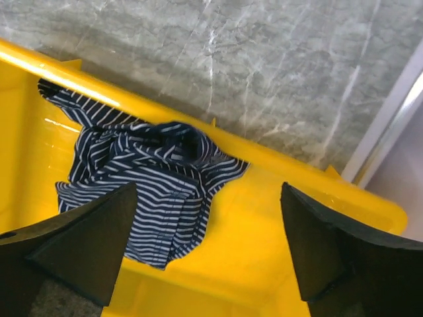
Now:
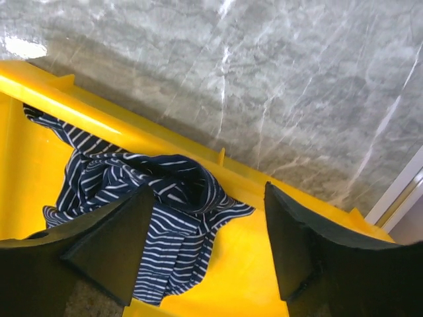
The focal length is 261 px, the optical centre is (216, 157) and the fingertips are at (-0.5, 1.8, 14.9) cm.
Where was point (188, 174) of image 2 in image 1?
[184, 135]
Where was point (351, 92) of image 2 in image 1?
[318, 64]
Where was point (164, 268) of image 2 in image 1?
[168, 229]
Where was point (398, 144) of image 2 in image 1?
[362, 108]
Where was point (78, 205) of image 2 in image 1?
[88, 175]
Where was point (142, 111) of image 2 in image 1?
[141, 91]
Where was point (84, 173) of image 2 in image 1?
[94, 146]
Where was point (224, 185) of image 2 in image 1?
[217, 142]
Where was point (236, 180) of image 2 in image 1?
[228, 139]
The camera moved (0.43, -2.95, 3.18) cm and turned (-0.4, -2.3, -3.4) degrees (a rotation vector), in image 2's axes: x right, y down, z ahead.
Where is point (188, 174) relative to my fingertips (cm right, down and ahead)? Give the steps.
Match in image 1: (184, 135)
Lens distortion: small
Corrected for the turn = (184, 135) rotated by (0.4, 2.3, 3.4) degrees = (196, 132)
Disparity in y = 132 - 174 = -42 px
Pixels from centre = 132 - 157 = -25 px
Depth = (focal length * move down - pixels from centre * move ahead) / disparity = (261 * (-2.95) - (-25) * 3.18) / (-42) = (-769.95 - (-79.5)) / (-42) = -690.45 / (-42) = 16.4 cm
Right of the camera = (x - centre x) * depth / focal length = (188 - 216) * 16.4 / 261 = -1.8 cm
Down from the camera = (y - centre y) * depth / focal length = (174 - 157) * 16.4 / 261 = 1.1 cm
Offset = (right, down, depth) - fingertips = (-1.8, 1.1, 16.4) - (-0.5, 1.8, 14.9) = (-1.3, -0.7, 1.5) cm
Between the fingers? no
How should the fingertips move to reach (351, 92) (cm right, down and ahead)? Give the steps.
Match in image 1: (318, 64)
Lens distortion: small
Corrected for the turn = (318, 64) rotated by (0.4, 2.3, 3.4) degrees = (336, 67)
Disparity in y = 67 - 92 = -25 px
Pixels from centre = 67 - 157 = -90 px
Depth = (focal length * move down - pixels from centre * move ahead) / disparity = (261 * (-2.95) - (-90) * 3.18) / (-25) = (-769.95 - (-286.2)) / (-25) = -483.75 / (-25) = 19.4 cm
Right of the camera = (x - centre x) * depth / focal length = (351 - 216) * 19.4 / 261 = 10.0 cm
Down from the camera = (y - centre y) * depth / focal length = (92 - 157) * 19.4 / 261 = -4.8 cm
Offset = (right, down, depth) - fingertips = (10.0, -4.8, 19.4) - (-0.5, 1.8, 14.9) = (10.5, -6.6, 4.5) cm
Between the fingers? no
